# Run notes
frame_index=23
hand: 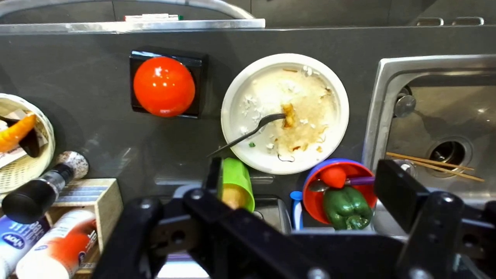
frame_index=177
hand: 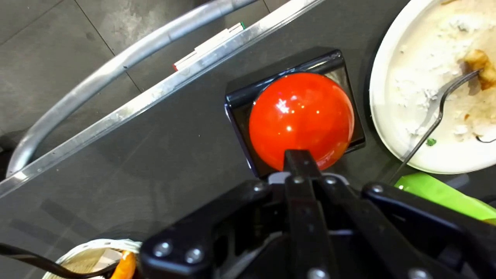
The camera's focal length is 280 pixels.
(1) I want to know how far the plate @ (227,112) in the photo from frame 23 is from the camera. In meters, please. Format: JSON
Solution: {"value_m": 0.498}
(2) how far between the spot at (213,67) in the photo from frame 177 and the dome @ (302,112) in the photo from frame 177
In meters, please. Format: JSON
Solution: {"value_m": 0.135}
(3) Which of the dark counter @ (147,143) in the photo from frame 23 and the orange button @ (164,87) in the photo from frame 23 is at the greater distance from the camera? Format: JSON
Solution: {"value": "dark counter"}
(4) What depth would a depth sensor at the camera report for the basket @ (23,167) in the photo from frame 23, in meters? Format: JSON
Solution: {"value_m": 0.535}
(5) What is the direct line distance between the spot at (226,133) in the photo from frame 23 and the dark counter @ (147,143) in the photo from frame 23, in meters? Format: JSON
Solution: {"value_m": 0.158}
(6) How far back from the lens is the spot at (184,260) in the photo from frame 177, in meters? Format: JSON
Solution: {"value_m": 0.083}
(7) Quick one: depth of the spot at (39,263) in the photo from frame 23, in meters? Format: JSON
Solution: {"value_m": 0.411}
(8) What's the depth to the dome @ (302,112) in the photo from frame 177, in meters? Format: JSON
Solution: {"value_m": 0.217}
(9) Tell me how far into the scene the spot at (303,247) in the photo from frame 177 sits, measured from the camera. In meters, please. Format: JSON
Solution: {"value_m": 0.078}
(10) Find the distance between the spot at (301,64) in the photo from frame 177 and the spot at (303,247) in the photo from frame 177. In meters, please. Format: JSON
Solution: {"value_m": 0.190}
